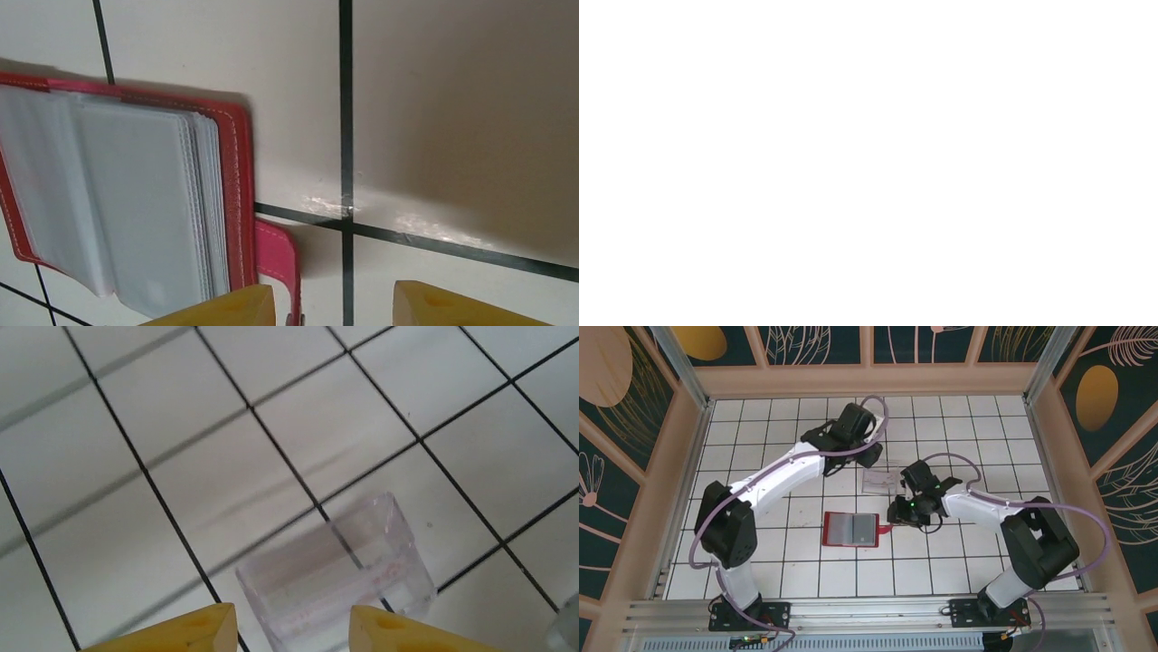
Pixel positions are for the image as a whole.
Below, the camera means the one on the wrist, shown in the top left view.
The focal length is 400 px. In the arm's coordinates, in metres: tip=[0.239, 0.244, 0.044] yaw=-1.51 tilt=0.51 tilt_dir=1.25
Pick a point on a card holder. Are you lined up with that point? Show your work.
Card holder: at (132, 192)
Spot straight below the gripper: (382, 241)
Offset right in the picture ~ -0.100 m
Offset up in the picture ~ 0.003 m
Picture right, in the arm's axes = (cos(yaw), sin(yaw)) = (cos(-1.51), sin(-1.51)) = (0.061, -0.998)
Picture up, in the arm's axes = (-sin(yaw), cos(yaw)) = (0.998, 0.061)
Move = offset right * picture right + offset up * picture up = -0.100 * (0.061, -0.998) + 0.003 * (0.998, 0.061) = (-0.003, 0.100) m
Target = tip + move = (0.239, 0.244) + (-0.003, 0.100) = (0.236, 0.344) m
Distance to move = sqrt((-0.003)**2 + 0.100**2) = 0.100 m
Lined up (within 0.02 m)? 0.100 >= 0.02, so no
